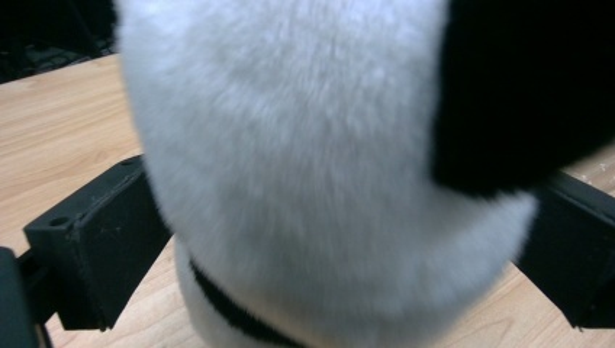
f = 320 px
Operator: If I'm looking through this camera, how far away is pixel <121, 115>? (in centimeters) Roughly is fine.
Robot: 32
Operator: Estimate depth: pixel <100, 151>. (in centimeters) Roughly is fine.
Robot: 29
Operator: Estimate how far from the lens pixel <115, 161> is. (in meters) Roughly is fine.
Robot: 0.28
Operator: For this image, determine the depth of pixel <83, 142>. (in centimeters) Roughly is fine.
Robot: 29
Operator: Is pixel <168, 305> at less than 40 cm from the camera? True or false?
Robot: true
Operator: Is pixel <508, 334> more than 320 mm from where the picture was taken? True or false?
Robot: false
